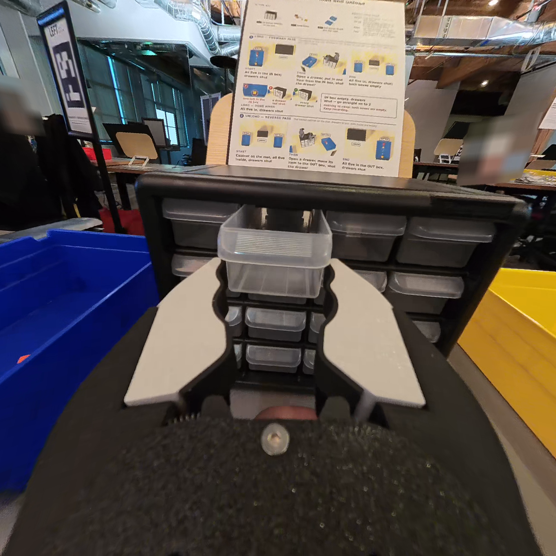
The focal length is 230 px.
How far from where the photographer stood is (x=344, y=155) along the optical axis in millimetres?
384

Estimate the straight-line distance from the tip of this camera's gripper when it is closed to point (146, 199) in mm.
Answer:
101

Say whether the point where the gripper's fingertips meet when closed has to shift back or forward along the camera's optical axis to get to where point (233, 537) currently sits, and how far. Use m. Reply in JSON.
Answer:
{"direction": "back", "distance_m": 0.106}

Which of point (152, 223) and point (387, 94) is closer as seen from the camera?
point (152, 223)

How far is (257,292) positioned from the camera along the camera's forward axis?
0.423 feet

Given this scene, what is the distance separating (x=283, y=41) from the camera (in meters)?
0.40

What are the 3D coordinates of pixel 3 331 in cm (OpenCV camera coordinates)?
(-36.1, 7.0, 30.6)

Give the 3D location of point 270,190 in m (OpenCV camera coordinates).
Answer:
(-0.005, -0.058, 0.155)

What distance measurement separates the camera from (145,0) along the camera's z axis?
355.0cm

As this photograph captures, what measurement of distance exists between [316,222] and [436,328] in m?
0.15

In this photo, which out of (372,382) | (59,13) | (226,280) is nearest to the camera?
(372,382)

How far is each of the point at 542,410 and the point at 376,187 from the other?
0.27 m

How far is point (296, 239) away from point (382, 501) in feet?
0.30

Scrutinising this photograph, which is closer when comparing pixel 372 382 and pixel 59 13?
pixel 372 382

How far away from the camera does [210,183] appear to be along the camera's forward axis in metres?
0.15

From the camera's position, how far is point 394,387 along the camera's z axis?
0.207ft

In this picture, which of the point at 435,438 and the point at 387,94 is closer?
the point at 435,438

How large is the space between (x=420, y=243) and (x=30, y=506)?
0.709ft

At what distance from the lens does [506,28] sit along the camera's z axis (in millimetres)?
3675

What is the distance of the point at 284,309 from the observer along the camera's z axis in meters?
0.21

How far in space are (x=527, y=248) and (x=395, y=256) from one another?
10.377ft

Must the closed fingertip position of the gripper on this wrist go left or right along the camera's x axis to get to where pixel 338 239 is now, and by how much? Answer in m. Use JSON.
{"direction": "right", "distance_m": 0.047}

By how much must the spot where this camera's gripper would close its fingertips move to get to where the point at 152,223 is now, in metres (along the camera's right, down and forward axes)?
(-0.090, -0.030, 0.025)

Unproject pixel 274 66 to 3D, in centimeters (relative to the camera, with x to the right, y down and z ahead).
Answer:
(-0.6, -36.0, 39.7)

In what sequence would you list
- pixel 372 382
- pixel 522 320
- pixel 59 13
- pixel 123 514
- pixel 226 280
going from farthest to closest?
pixel 59 13 → pixel 522 320 → pixel 226 280 → pixel 372 382 → pixel 123 514

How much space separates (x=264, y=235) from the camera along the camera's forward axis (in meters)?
0.11

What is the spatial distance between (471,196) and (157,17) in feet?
19.40
